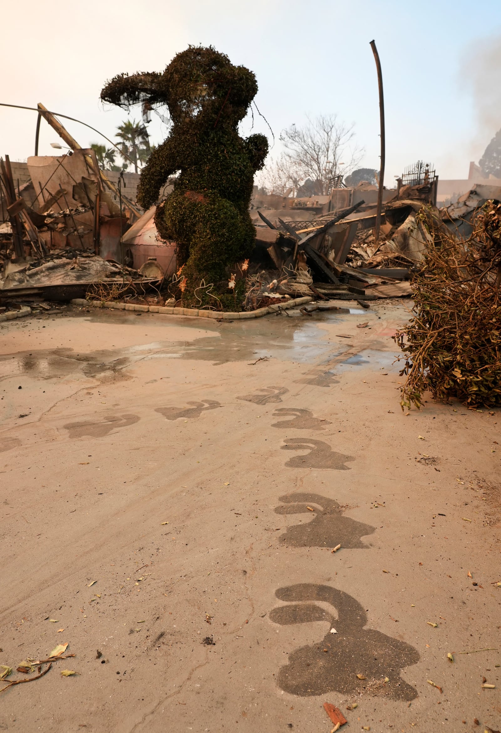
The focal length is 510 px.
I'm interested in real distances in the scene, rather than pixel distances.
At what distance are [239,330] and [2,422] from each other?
491cm

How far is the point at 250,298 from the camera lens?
36.1ft

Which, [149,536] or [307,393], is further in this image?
[307,393]

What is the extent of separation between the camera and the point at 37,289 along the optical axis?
33.7ft

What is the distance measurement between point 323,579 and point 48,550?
1.39 metres

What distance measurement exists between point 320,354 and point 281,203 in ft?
88.3

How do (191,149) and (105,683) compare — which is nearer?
(105,683)

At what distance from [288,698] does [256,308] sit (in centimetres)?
915

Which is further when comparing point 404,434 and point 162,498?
point 404,434

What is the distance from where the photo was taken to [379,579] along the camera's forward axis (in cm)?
233

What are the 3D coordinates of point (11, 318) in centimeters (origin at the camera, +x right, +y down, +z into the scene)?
(-423, -84, 902)

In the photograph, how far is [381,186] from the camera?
18922 millimetres

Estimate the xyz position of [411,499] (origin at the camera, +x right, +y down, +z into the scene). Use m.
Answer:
(0.96, 0.79, 3.04)

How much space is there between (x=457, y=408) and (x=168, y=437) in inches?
104

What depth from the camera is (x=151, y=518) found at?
2.88 meters

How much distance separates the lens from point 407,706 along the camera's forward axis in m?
1.72

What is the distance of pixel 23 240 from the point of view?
11992mm

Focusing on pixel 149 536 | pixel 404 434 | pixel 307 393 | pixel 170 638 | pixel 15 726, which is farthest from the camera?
pixel 307 393

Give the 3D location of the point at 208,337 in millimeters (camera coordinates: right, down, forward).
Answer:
(-672, -466, 8070)

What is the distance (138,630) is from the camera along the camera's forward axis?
204cm

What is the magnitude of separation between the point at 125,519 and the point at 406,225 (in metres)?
18.4

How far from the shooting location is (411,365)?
502cm

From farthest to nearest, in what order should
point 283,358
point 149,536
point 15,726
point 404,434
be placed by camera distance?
point 283,358
point 404,434
point 149,536
point 15,726
